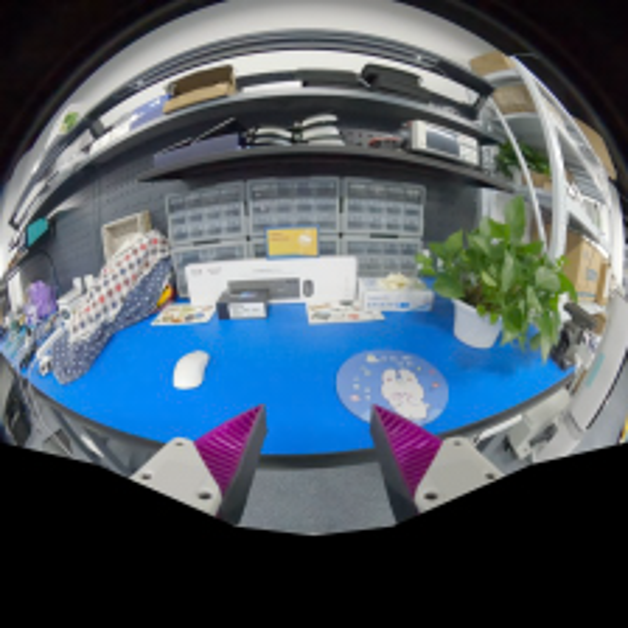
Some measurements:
pixel of the blue table cover:
(281, 379)
closer to camera (the point at (492, 329) vs the white box at pixel (276, 284)):
The point at (492, 329).
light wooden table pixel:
Light wooden table not visible.
pixel of the potted green plant:
(494, 276)
the point at (278, 144) vs the white mouse at pixel (192, 368) closest:
The white mouse at pixel (192, 368).
